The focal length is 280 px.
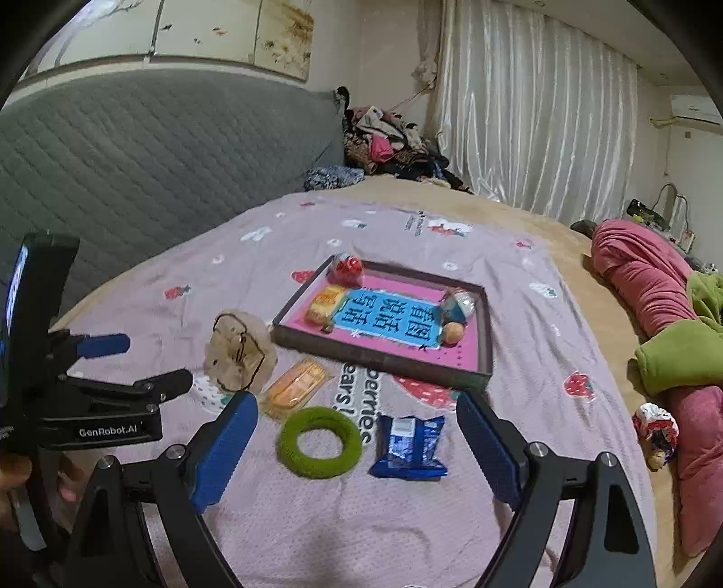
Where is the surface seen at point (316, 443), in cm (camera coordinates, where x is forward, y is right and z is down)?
(25.8, -4.2, 12.8)

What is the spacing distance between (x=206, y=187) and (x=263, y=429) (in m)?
0.798

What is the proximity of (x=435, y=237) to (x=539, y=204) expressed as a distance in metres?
2.227

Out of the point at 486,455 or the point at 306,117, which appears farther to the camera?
the point at 306,117

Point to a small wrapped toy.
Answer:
(655, 430)

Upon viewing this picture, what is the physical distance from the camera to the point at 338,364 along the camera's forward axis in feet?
1.193

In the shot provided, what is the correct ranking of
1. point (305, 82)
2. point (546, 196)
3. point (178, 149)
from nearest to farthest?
point (178, 149), point (305, 82), point (546, 196)

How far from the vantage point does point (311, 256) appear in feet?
1.935

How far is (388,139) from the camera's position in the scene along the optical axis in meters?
1.670

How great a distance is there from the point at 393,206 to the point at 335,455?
0.879 meters

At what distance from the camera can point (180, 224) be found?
656 millimetres

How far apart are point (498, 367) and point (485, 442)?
0.312 metres

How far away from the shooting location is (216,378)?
12.00 inches

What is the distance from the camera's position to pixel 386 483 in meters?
0.223

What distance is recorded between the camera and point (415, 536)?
0.177 metres

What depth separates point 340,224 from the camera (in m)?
0.741

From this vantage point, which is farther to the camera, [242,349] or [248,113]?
[248,113]

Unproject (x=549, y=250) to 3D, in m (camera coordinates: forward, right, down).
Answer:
(0.792, 0.670, -0.230)

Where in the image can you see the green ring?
(319,441)
